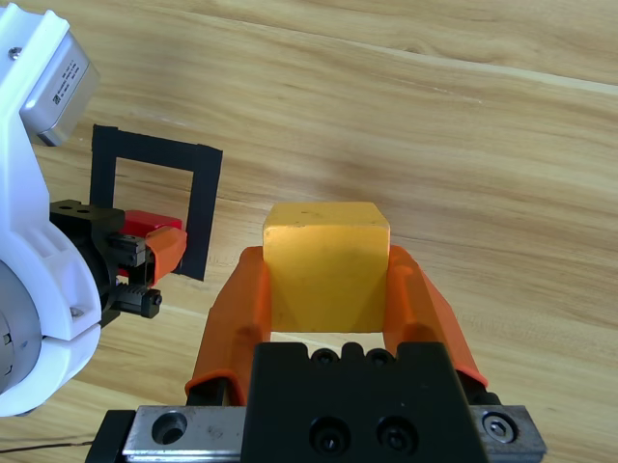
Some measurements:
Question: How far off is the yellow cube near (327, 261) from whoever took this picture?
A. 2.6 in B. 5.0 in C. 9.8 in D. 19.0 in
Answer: B. 5.0 in

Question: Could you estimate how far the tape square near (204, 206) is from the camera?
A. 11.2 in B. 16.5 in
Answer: A. 11.2 in

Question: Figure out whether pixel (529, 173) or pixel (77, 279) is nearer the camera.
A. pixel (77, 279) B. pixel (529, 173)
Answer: A. pixel (77, 279)

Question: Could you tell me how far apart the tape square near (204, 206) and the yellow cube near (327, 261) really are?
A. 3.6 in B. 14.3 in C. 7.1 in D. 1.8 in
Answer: C. 7.1 in

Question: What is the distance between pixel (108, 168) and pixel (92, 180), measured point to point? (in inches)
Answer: 0.7 in

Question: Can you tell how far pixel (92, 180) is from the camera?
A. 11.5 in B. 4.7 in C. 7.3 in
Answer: A. 11.5 in

